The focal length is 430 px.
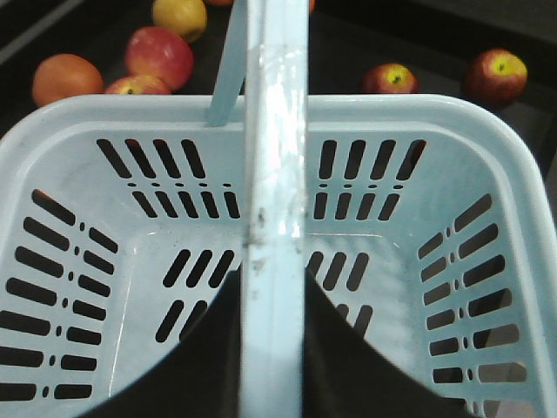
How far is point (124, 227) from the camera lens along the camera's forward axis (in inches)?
13.14

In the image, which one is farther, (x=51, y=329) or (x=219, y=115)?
(x=51, y=329)

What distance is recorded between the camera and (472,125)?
0.728ft

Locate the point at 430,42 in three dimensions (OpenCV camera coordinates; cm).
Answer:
(23.8, -22.5, 64.3)

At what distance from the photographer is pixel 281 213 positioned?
90mm

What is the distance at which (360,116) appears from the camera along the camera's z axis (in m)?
0.23

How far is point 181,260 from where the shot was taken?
0.34m

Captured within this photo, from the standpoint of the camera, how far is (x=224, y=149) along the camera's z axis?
253mm

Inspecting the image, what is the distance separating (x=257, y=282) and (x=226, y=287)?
23mm

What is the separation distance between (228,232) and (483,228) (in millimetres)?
189

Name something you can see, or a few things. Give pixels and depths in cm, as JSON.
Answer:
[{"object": "handle", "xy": [276, 173], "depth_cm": 9.3}]

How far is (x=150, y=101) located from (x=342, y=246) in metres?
0.19

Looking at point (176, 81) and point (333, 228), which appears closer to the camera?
point (333, 228)

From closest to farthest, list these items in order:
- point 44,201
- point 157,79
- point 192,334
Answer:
point 192,334 → point 44,201 → point 157,79

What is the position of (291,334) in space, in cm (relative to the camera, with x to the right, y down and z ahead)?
(0.4, 2.6, 8.1)

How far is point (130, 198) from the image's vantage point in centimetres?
31.5

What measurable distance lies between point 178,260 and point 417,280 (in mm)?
182

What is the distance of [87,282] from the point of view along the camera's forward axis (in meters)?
0.30
